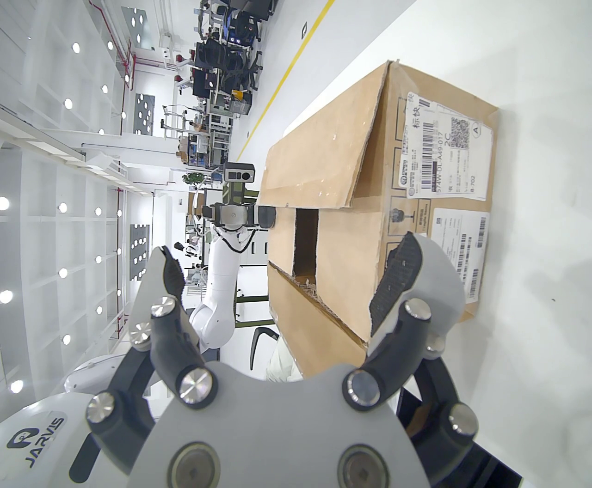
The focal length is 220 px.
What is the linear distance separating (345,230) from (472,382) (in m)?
0.239

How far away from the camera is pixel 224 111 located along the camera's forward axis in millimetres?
4561

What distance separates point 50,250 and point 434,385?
6813 mm

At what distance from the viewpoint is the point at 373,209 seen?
7.22 inches

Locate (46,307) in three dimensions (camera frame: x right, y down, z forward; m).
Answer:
(-5.112, 1.522, 4.303)

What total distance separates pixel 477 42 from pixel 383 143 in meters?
0.215

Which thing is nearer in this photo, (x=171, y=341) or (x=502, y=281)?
(x=171, y=341)

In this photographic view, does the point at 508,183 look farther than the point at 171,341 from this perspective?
Yes

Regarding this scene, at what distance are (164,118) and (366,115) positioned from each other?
750.4 centimetres

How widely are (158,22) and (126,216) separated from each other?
526.0 centimetres

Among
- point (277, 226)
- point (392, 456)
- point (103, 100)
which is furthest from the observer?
point (103, 100)

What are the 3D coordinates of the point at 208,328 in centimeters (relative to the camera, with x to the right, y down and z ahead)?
(-20.9, 24.5, 57.4)

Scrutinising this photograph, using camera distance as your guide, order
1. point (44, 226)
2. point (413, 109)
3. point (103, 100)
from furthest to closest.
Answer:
point (103, 100)
point (44, 226)
point (413, 109)

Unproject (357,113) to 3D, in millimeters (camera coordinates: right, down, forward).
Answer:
(63, -110, 193)

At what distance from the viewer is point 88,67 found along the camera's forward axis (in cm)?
455.8

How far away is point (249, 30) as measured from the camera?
11.506 ft

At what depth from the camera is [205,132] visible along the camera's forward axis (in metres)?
5.584

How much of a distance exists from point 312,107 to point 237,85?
14.097 feet

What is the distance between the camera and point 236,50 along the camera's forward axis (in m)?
3.723

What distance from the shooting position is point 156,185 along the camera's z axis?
656.0 cm

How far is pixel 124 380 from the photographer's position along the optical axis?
0.065 m

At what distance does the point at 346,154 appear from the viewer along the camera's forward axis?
19.7 centimetres

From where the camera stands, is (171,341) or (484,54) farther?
(484,54)
